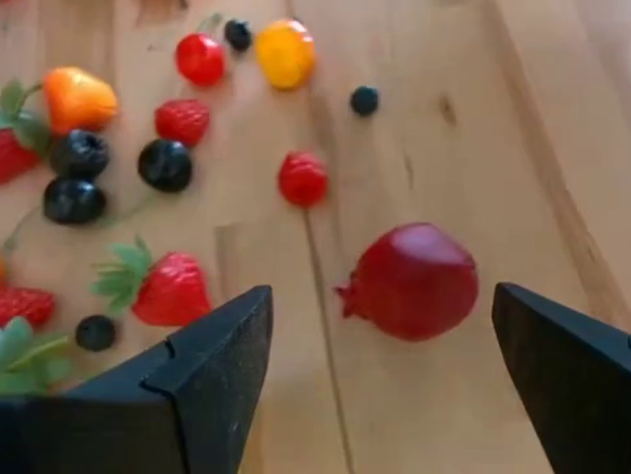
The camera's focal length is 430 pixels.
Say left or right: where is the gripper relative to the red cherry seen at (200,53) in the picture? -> Right.
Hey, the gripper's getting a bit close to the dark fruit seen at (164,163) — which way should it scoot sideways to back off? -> Right.
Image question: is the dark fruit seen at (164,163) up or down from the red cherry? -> Down.
